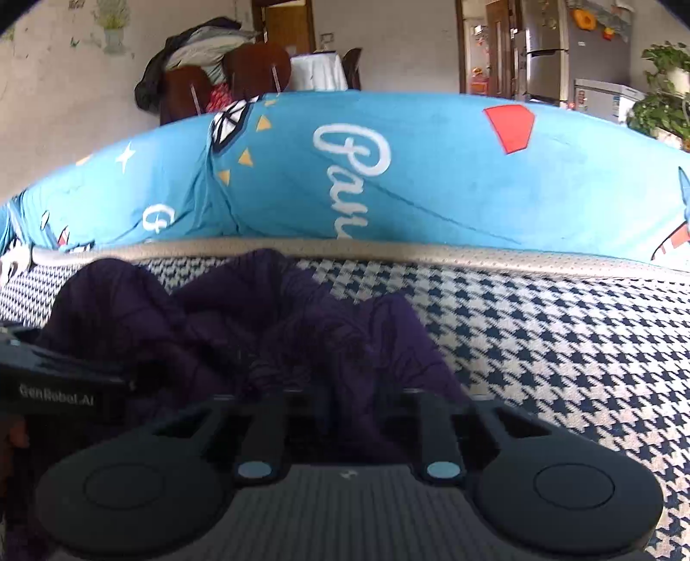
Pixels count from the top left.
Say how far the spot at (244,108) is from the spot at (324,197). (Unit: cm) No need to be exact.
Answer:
16 cm
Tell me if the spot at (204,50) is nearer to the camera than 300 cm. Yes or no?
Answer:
yes
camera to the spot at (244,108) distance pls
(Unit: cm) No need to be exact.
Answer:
33 cm
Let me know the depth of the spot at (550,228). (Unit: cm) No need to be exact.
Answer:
30 cm
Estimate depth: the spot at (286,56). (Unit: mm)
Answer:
1183 mm
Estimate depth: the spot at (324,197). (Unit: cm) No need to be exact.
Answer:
34 cm
